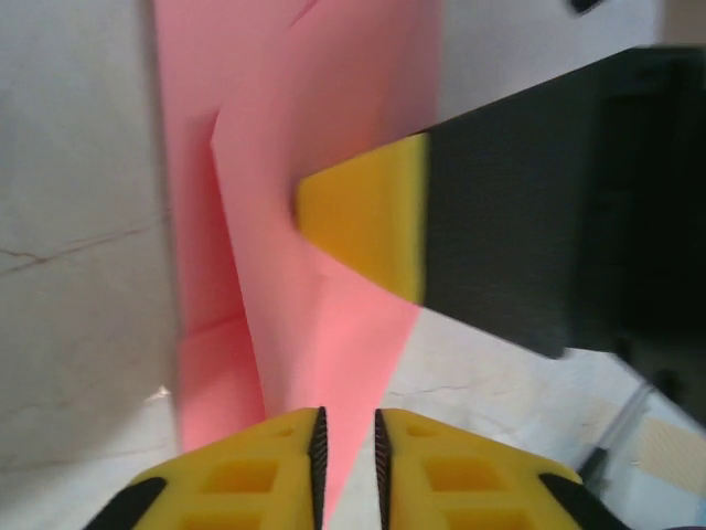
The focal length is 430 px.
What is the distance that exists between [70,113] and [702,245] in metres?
0.116

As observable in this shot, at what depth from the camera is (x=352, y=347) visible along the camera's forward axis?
0.464 feet

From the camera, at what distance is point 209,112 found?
0.308ft

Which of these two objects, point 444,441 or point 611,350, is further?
point 611,350

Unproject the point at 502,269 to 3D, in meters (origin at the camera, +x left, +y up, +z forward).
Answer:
(-0.031, -0.001, 0.086)

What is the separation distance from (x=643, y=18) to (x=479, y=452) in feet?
1.081

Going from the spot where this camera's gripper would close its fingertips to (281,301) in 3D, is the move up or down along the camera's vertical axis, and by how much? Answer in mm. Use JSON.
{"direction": "up", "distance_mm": 26}

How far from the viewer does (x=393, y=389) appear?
162 mm

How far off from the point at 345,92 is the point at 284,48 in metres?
0.022

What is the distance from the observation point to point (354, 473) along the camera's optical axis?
0.156m

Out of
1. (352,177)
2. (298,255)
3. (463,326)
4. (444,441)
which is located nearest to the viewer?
(444,441)

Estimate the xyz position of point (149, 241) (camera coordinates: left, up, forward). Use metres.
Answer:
(0.041, 0.005, 0.091)

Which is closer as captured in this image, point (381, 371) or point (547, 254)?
point (547, 254)

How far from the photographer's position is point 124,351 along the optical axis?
0.091 m

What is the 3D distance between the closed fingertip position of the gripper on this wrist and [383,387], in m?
0.066

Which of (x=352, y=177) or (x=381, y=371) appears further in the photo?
(x=381, y=371)

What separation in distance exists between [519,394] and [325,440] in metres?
0.197

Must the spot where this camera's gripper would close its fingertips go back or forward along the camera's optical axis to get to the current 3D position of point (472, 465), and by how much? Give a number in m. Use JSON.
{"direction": "back", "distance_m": 0.023}

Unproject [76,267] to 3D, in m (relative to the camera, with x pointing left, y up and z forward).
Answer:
(0.052, 0.000, 0.082)

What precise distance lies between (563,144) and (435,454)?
2.33 inches

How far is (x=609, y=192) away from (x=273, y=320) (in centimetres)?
8.4

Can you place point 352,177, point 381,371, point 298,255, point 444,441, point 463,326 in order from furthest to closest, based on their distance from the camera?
point 463,326
point 381,371
point 298,255
point 352,177
point 444,441

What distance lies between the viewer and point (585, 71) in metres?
0.077

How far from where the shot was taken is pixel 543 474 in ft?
0.204

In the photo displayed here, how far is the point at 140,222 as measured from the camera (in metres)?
0.089

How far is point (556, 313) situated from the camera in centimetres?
8.7

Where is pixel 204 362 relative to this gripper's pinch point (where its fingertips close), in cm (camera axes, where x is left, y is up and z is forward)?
(3.5, 1.2, 1.2)
